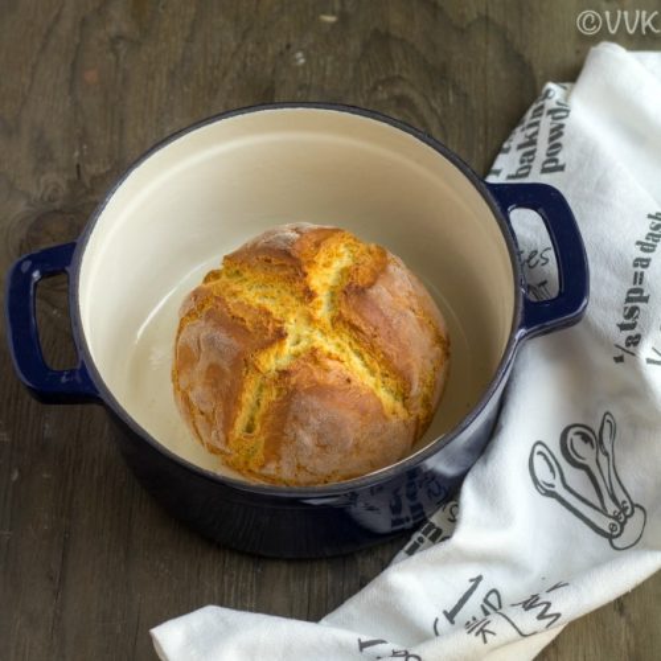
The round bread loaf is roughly 14.1 centimetres across.
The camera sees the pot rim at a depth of 87.6 centimetres.
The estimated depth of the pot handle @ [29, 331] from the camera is 92.6 centimetres.
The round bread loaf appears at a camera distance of 91.8 centimetres.
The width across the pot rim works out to 21.8 centimetres.
